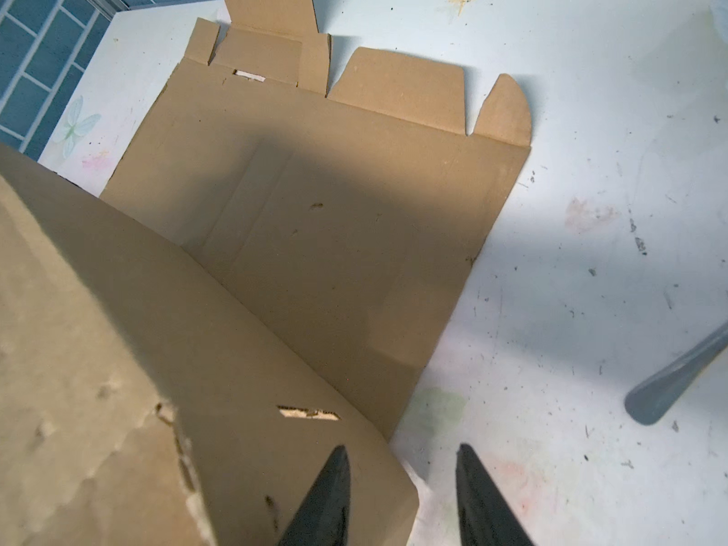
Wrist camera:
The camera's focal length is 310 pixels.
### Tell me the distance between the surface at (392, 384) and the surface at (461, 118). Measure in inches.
8.3 inches

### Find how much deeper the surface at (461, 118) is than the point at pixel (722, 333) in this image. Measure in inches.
4.2 inches

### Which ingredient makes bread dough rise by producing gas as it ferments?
Yeast

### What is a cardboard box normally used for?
It is used for packing, storing or shipping things.

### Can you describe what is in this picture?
An opened-out brown cardboard box lies on a stained white surface, with dark gripper tips at the bottom and part of a grey tool-like object at the right.

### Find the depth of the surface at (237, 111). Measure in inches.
15.2 inches

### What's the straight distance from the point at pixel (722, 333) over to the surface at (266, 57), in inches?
18.9 inches

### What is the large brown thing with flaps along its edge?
An unfolded cardboard box

